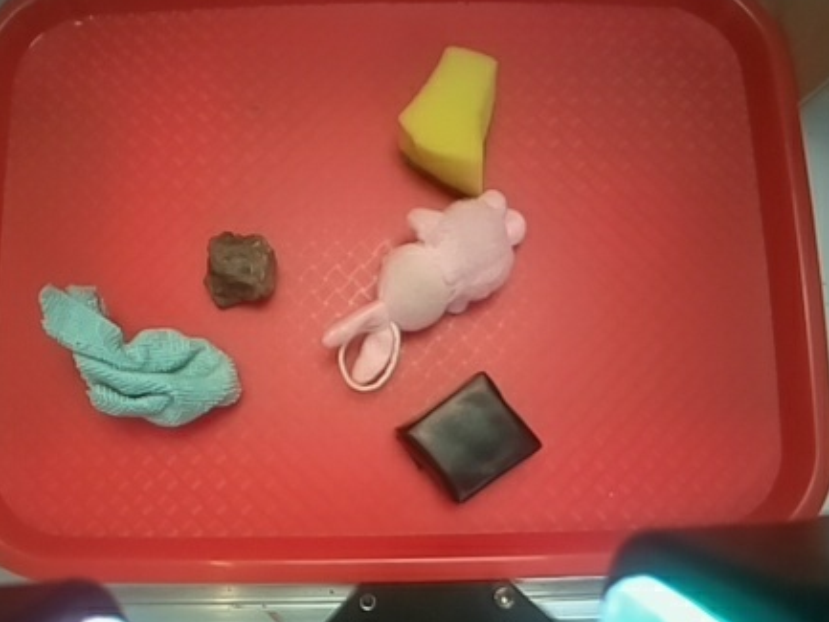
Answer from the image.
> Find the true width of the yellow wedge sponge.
0.038 m.
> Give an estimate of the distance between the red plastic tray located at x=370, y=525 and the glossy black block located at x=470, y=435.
0.062 m.
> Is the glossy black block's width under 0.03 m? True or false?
False.
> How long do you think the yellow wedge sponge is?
0.059 m.
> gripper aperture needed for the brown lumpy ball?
0.029 m.
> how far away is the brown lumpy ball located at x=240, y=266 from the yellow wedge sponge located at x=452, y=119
0.111 m.
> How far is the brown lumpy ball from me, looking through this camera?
0.268 m.
